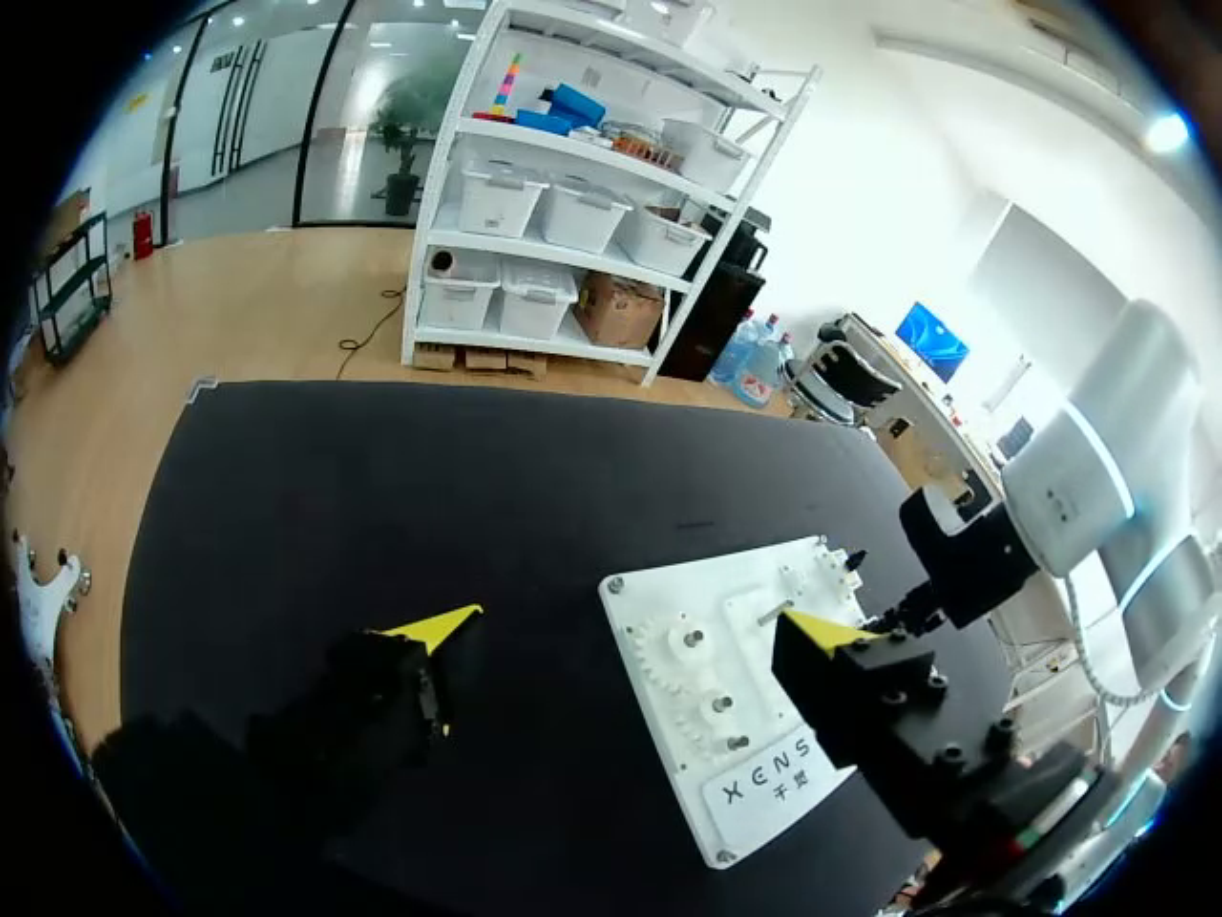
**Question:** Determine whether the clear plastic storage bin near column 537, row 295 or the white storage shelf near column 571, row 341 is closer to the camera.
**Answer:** The clear plastic storage bin is nearer the lens.

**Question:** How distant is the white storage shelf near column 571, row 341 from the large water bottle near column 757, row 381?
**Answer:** About 97.0 centimeters, straight-line.

